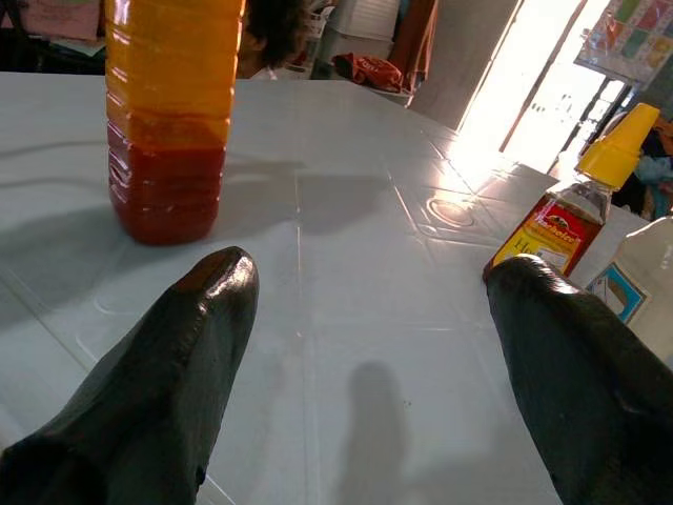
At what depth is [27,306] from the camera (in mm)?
191

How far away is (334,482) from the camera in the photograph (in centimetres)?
16.8

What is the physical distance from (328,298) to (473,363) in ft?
0.317

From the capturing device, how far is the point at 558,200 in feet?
0.961

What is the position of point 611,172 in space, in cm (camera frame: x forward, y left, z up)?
(26.7, -17.7, 4.9)

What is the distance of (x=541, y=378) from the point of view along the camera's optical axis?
7.7 cm

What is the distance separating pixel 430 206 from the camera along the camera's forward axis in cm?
44.5

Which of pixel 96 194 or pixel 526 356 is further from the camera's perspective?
pixel 96 194

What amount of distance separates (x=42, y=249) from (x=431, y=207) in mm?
341

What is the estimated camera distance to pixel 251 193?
346mm

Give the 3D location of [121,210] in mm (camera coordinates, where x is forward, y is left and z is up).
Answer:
(238, 120, 21)

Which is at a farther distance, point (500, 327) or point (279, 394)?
point (279, 394)

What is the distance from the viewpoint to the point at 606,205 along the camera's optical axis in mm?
279

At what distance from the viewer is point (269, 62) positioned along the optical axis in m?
1.056

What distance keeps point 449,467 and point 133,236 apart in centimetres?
20.8

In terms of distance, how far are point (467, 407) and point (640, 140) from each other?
19.5 cm

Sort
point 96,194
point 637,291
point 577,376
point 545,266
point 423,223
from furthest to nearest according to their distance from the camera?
point 423,223
point 96,194
point 637,291
point 545,266
point 577,376

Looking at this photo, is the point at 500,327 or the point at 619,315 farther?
the point at 619,315

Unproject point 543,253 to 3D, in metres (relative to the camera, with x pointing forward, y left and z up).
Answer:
(0.299, -0.149, -0.003)

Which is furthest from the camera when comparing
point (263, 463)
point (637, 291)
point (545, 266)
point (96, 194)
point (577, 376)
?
point (96, 194)

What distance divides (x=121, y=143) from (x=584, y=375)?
221 millimetres

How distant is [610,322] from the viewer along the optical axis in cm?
6.8

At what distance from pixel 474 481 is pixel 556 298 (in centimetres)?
14.9
